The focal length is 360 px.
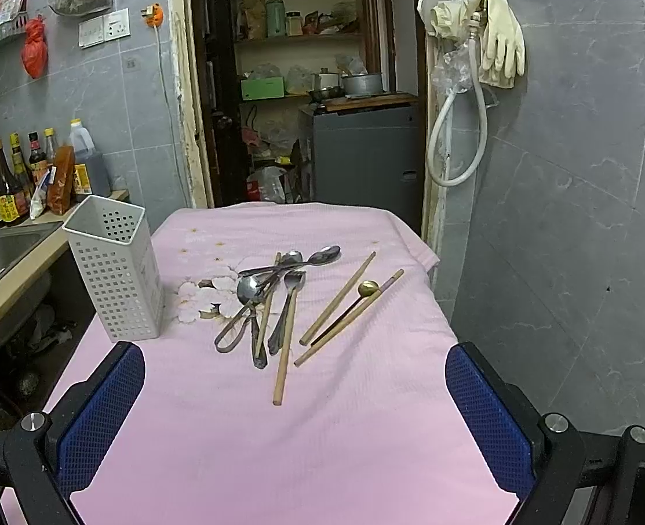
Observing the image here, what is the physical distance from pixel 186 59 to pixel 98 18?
315 millimetres

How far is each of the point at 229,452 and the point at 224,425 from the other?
3.1 cm

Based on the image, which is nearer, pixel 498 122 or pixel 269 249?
pixel 269 249

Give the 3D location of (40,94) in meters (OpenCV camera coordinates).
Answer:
(-0.874, -0.522, 0.761)

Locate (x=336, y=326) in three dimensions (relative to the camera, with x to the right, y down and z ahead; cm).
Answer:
(1.8, 7.8, 43.4)

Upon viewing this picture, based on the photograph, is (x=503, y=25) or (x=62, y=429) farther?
(x=503, y=25)

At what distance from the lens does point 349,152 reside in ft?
4.326

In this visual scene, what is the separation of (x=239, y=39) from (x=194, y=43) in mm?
1234

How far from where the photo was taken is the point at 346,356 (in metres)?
0.390

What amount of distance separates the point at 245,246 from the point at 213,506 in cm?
44.8

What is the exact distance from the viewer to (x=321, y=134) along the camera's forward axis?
1273 millimetres

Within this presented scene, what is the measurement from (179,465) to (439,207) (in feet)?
3.274

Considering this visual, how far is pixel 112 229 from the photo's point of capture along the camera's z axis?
1.410ft

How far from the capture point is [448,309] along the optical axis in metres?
1.260

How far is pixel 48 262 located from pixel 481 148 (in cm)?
108.8

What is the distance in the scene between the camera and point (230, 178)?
1.764 m

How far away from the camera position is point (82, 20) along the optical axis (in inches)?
26.44

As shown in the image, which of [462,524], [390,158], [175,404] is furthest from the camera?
[390,158]

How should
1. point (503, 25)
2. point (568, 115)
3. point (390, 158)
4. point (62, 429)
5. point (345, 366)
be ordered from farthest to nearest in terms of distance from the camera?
point (390, 158) > point (503, 25) > point (568, 115) > point (345, 366) > point (62, 429)

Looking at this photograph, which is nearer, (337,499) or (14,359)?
(337,499)

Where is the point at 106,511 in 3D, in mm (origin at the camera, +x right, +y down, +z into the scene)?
(-176, 218, 207)

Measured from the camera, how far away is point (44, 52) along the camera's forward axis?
0.677 m

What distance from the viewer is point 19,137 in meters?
0.810
